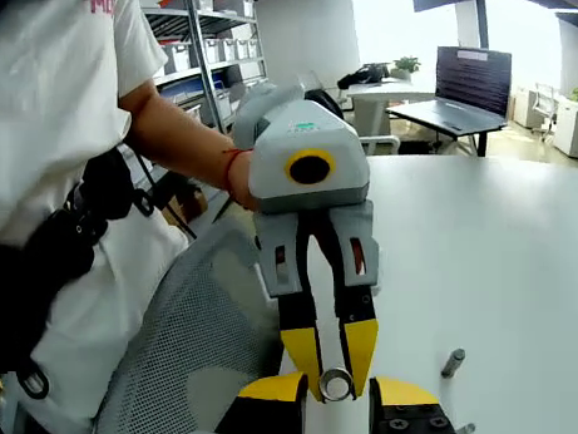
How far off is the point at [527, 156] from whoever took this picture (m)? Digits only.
2.160
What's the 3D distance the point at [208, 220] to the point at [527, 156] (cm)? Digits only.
344.9
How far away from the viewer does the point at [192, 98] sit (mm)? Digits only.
2055
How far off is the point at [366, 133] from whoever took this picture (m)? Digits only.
2.170
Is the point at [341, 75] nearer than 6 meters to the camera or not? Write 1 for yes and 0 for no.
1
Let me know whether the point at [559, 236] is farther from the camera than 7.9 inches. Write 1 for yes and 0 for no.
1
